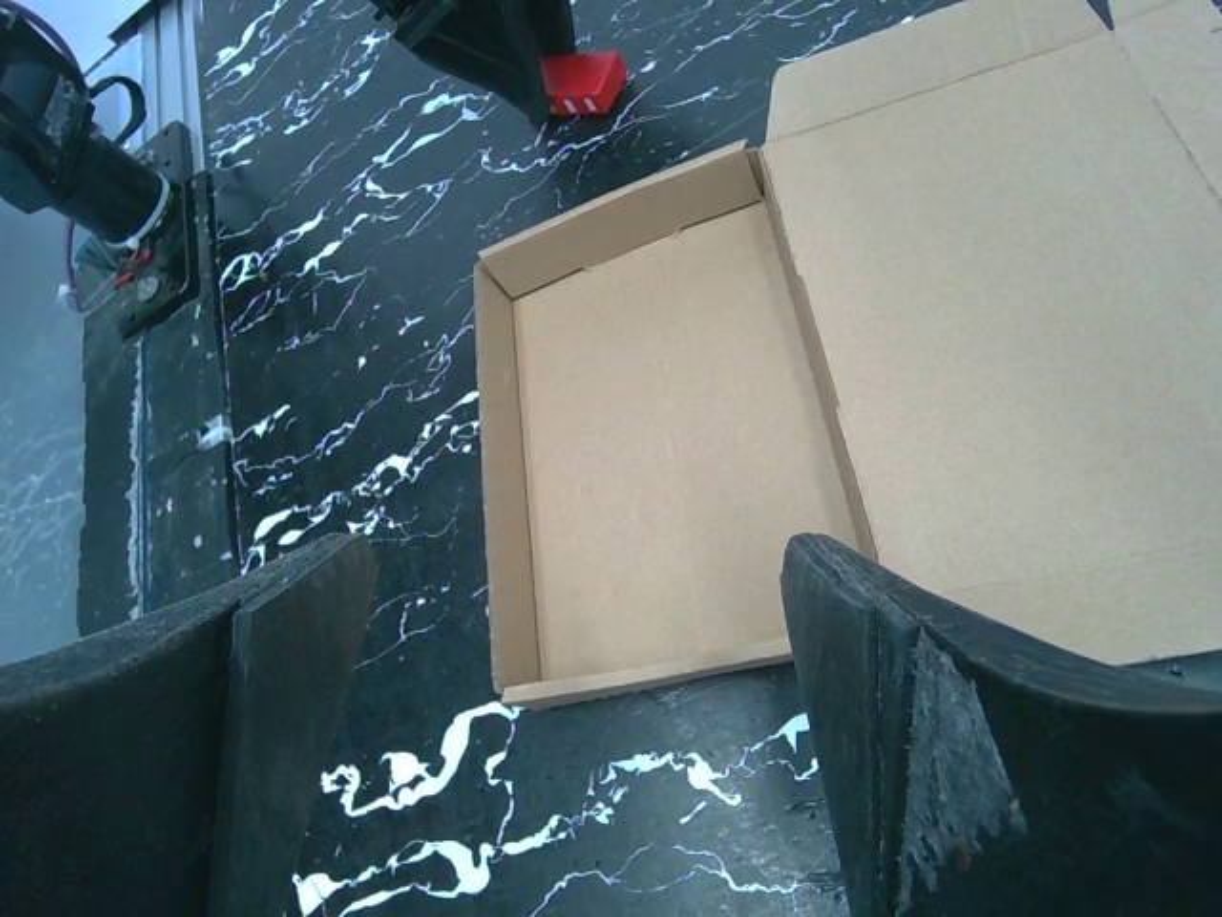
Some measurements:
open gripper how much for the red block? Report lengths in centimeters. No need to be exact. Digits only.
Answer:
4
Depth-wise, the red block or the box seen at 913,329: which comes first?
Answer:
box
